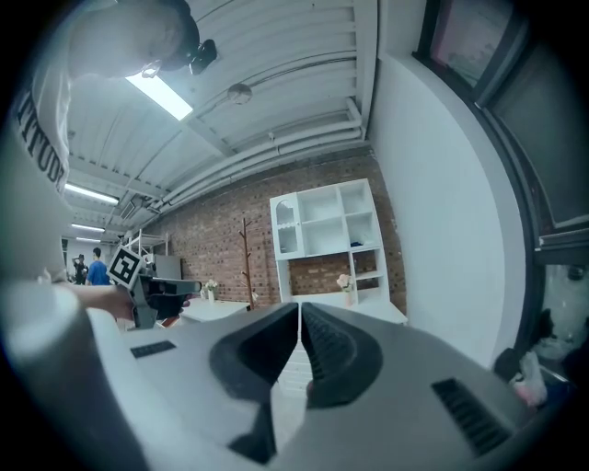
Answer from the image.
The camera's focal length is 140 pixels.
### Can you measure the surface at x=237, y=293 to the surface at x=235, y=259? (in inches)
approximately 18.9 in

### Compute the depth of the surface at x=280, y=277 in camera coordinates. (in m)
approximately 1.329 m

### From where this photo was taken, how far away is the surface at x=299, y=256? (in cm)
approximately 127.1 cm

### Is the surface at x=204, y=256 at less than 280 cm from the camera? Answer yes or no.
yes

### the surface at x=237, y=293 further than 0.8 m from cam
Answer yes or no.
yes

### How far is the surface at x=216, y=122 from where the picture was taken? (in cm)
approximately 132.2 cm

